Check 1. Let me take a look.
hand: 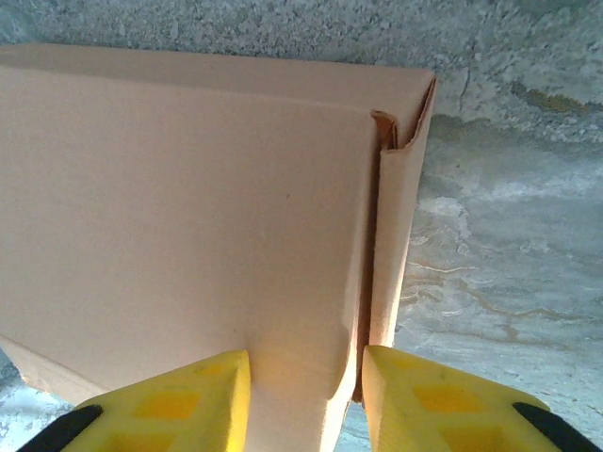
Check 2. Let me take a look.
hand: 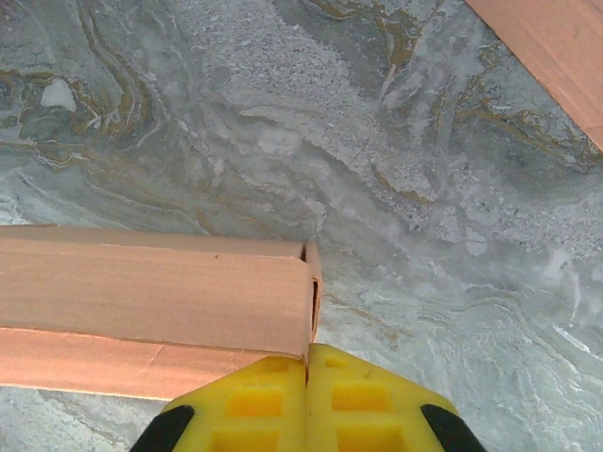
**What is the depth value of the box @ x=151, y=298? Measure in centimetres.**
Approx. 10.0 centimeters.

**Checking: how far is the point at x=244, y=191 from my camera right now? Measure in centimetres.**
Approx. 21.2 centimeters.

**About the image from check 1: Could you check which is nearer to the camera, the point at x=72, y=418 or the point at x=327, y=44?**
The point at x=72, y=418.

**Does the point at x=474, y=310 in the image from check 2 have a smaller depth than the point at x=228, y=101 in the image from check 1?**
No.

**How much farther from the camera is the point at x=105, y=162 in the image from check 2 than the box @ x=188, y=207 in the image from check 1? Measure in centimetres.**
13.2 centimeters.

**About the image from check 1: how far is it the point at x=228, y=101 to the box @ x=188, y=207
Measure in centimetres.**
Approx. 2.6 centimeters.

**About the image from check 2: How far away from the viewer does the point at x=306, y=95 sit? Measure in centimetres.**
Approx. 20.7 centimeters.

